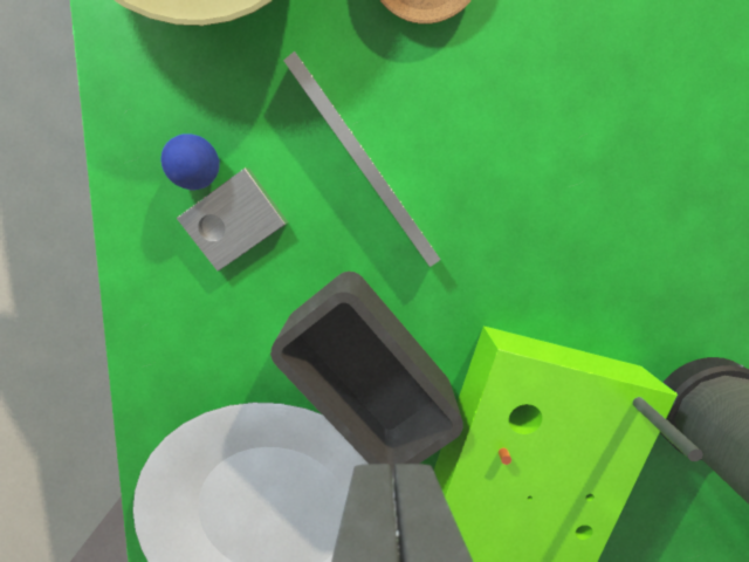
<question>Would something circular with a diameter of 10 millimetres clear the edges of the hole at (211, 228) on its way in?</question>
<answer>yep</answer>
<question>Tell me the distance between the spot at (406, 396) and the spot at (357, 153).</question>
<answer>approx. 206 millimetres</answer>
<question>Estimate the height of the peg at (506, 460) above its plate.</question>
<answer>approx. 10 millimetres</answer>
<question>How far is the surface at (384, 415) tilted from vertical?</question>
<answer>approx. 89 deg</answer>
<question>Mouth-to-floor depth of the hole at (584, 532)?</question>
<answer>approx. 11 millimetres</answer>
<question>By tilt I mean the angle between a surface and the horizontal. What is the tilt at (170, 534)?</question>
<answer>approx. 16 deg</answer>
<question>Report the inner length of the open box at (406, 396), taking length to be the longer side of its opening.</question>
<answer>approx. 128 millimetres</answer>
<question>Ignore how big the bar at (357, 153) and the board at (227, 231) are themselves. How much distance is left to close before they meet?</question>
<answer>approx. 70 millimetres</answer>
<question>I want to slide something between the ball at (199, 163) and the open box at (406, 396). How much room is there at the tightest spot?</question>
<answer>approx. 116 millimetres</answer>
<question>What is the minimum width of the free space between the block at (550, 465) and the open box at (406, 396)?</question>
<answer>approx. 10 millimetres</answer>
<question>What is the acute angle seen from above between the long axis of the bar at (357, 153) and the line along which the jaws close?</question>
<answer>approx. 53 deg</answer>
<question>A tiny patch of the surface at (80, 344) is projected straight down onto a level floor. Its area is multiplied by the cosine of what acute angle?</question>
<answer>approx. 90 deg</answer>
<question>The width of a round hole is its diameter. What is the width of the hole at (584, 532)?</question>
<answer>approx. 15 millimetres</answer>
